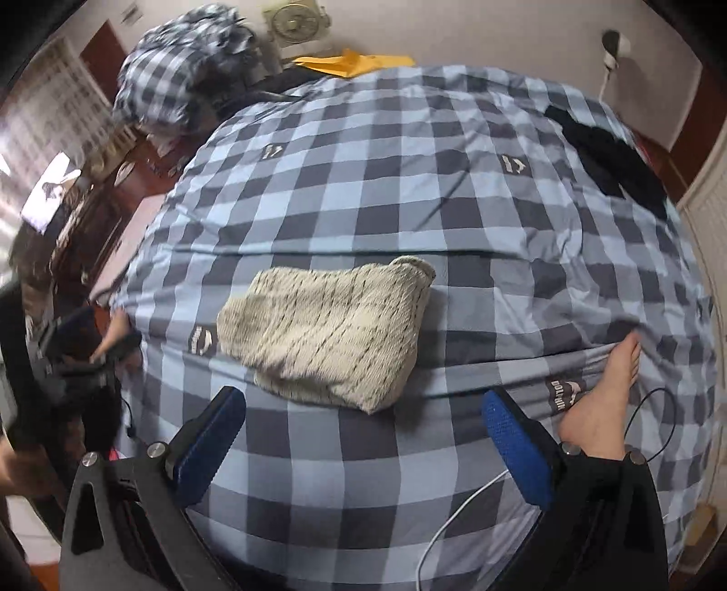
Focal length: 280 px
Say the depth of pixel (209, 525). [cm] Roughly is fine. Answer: 30
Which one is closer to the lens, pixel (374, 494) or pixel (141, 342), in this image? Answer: pixel (374, 494)
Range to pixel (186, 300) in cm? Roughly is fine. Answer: 46
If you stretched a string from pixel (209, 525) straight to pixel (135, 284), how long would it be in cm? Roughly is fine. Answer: 56
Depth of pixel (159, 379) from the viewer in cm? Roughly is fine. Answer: 41
